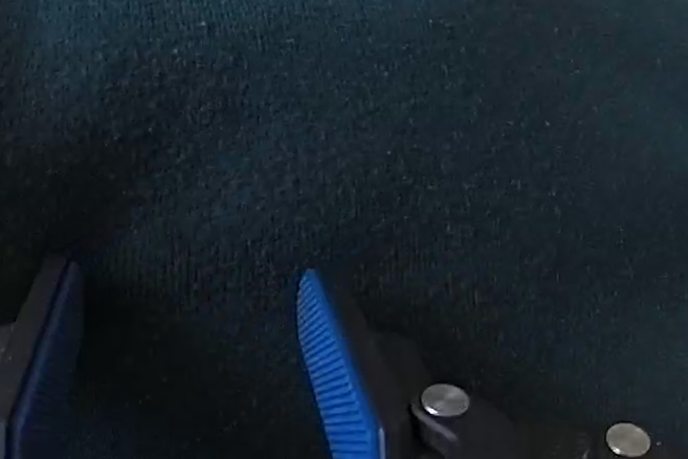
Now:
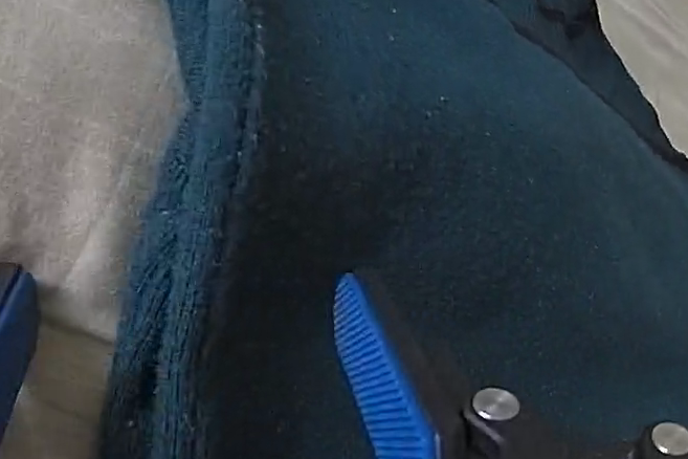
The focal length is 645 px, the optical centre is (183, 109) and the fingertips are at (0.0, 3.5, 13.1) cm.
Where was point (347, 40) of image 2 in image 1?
[59, 8]
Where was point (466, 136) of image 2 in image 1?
[245, 59]
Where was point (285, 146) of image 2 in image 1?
out of view
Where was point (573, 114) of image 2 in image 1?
out of view
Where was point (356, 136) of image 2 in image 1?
[53, 116]
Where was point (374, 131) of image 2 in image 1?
[83, 102]
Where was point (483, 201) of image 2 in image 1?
[285, 132]
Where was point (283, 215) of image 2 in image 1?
out of view
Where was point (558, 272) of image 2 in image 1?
[475, 180]
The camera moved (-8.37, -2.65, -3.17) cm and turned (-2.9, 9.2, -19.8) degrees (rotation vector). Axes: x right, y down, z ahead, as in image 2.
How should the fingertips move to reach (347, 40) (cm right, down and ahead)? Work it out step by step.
In image 1: (59, 8)
Lens distortion: small
With the camera's turn undone = (59, 8) rotated by (2.9, -9.2, 19.8) degrees = (-2, -86)
Disparity in x = -2 - 347 = -349 px
Pixels from centre = -2 - 183 = -185 px
Depth = (focal length * move right - pixels from centre * move ahead) / disparity = (645 * (-8.37) - (-185) * (-3.17)) / (-349) = (-5398.65 - 586.45) / (-349) = -5985.1 / (-349) = 17.1 cm
Right of the camera = (x - centre x) * depth / focal length = (347 - 183) * 17.1 / 645 = 4.3 cm
Down from the camera = (y - centre y) * depth / focal length = (40 - 109) * 17.1 / 645 = -1.8 cm
From the fingertips = (right, down, depth) - fingertips = (4.3, -1.8, 17.1) - (0.0, 3.5, 13.1) = (4.3, -5.3, 4.0) cm
Would the fingertips close on that exact spot? no
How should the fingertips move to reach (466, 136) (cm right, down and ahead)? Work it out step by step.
In image 1: (245, 59)
Lens distortion: noticeable, but triangulation still works here
With the camera's turn undone = (245, 59) rotated by (2.9, -9.2, 19.8) degrees = (162, 33)
Disparity in x = 162 - 466 = -304 px
Pixels from centre = 162 - 183 = -21 px
Depth = (focal length * move right - pixels from centre * move ahead) / disparity = (645 * (-8.37) - (-21) * (-3.17)) / (-304) = (-5398.65 - 66.57) / (-304) = -5465.22 / (-304) = 18.0 cm
Right of the camera ~ 8.5 cm
Down from the camera ~ 0.8 cm
From the fingertips = (right, down, depth) - fingertips = (8.5, 0.8, 18.0) - (0.0, 3.5, 13.1) = (8.5, -2.7, 4.9) cm
Would the fingertips close on that exact spot? no
